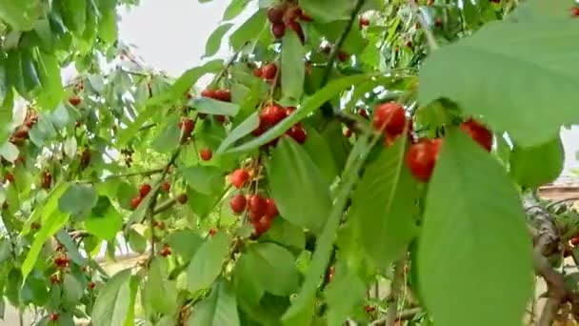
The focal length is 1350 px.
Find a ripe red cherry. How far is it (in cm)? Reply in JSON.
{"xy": [423, 158], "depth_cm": 64.5}
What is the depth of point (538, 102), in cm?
49.6
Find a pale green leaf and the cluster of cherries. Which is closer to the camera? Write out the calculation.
Pale green leaf: pixel (298, 186), depth ≈ 78.1 cm
Cluster of cherries: pixel (422, 146), depth ≈ 64.6 cm
Compare the depths: 64.6 < 78.1
Closer to the camera: cluster of cherries
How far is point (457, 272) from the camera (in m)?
0.54
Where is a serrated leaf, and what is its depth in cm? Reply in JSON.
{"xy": [386, 206], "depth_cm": 68.8}
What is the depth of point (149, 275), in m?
0.95
